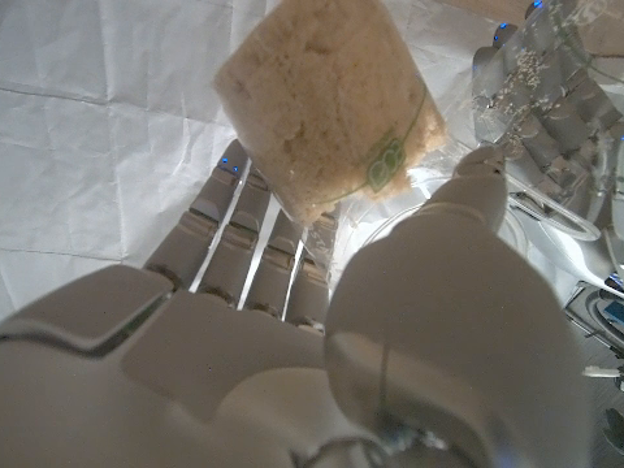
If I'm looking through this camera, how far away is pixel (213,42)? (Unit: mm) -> 478 millimeters
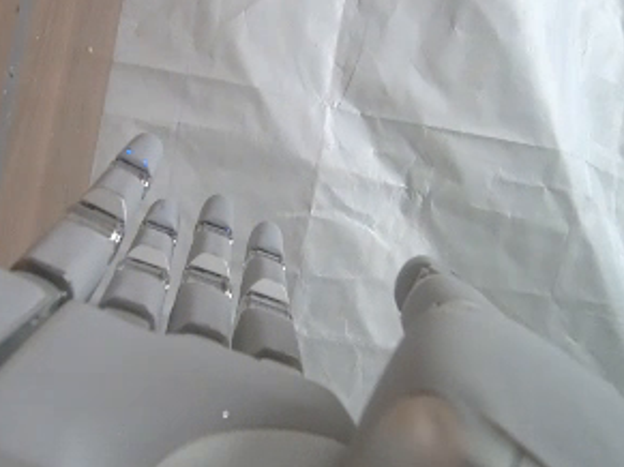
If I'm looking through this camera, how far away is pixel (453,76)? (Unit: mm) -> 581 millimeters
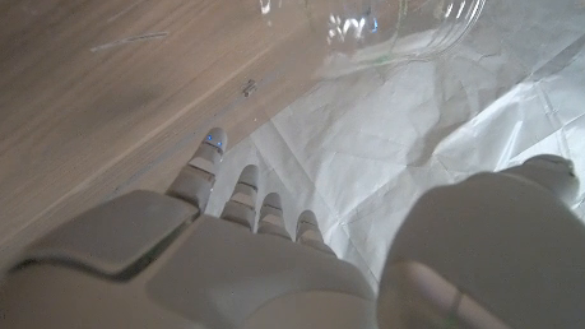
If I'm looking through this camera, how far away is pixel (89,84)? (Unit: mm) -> 154 millimeters
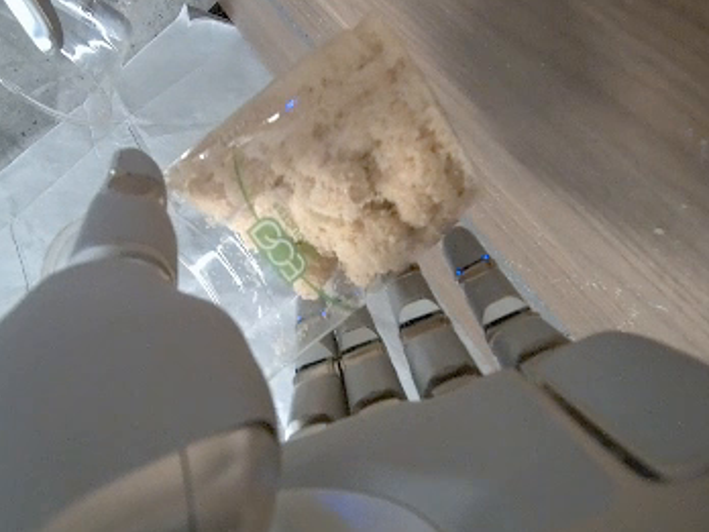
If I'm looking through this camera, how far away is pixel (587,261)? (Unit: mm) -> 220 millimeters
